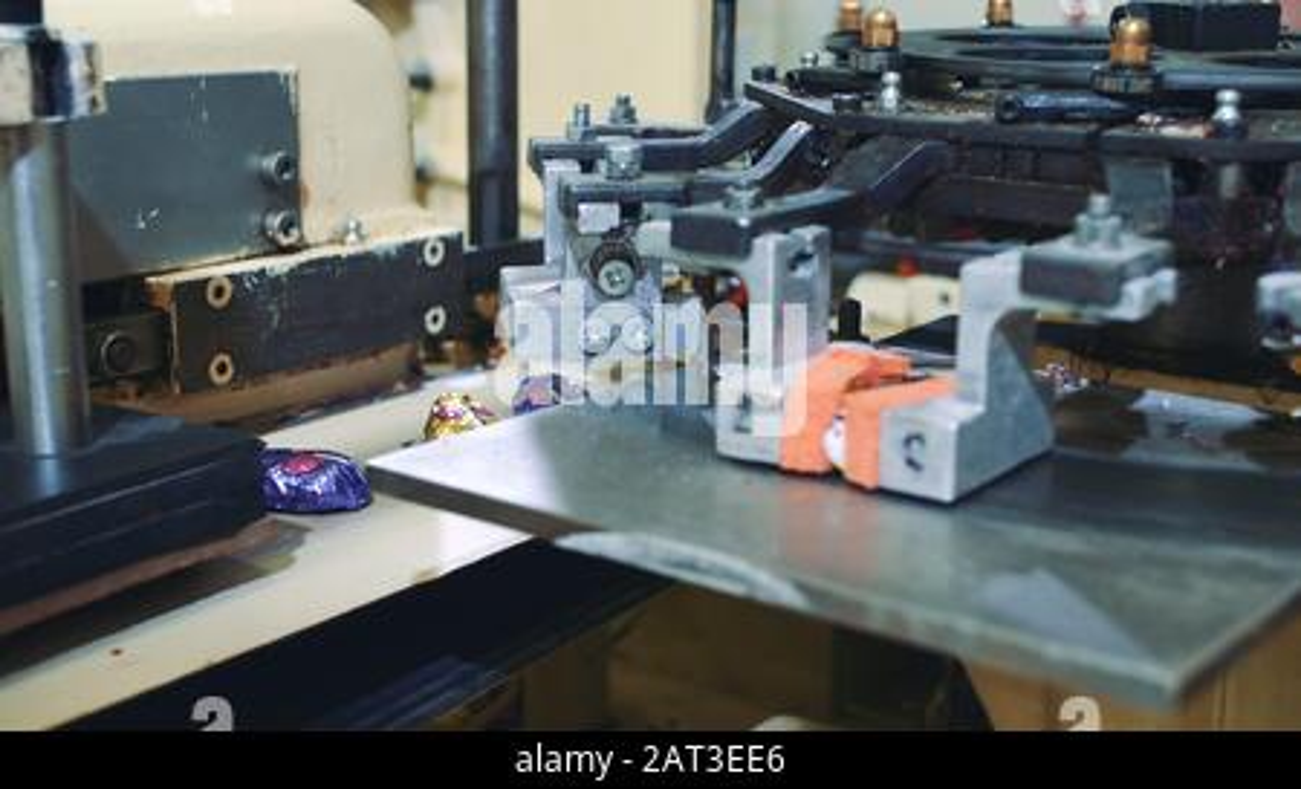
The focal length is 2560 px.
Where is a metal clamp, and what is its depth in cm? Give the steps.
Position in the image: (1004, 371)
Edges: (897, 489), (1131, 235)
Size in the image = sqrt((1131 - 897)**2 + (489 - 235)**2) = 345 px
Actual size ~ 9.9 cm
Distance = focal length * actual size / size in the image = 2560 * 9.9 / 345 = 73.5 cm
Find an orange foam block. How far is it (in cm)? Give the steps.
Position in the image: (828, 403)
Edges: (782, 466), (871, 351)
Size in the image = sqrt((871 - 782)**2 + (466 - 351)**2) = 145 px
Actual size ~ 4.3 cm
Distance = focal length * actual size / size in the image = 2560 * 4.3 / 145 = 75.9 cm
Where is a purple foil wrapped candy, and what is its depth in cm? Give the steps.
Position in the image: (313, 481)
Edges: (264, 475), (368, 489)
Size in the image = sqrt((368 - 264)**2 + (489 - 475)**2) = 105 px
Actual size ~ 3.7 cm
Distance = focal length * actual size / size in the image = 2560 * 3.7 / 105 = 90.2 cm
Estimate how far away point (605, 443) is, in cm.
78.9
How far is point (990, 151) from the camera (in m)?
0.81
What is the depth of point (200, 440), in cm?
81.3
